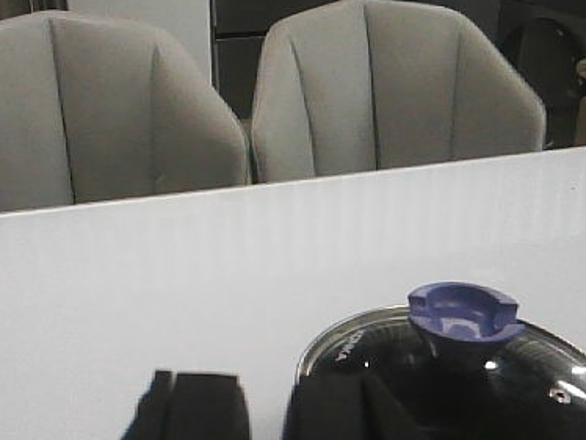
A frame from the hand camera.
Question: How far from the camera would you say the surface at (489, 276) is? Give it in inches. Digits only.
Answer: 29.1

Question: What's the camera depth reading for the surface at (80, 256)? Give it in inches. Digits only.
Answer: 30.5

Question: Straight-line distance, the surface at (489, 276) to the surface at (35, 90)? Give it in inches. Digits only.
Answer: 28.5

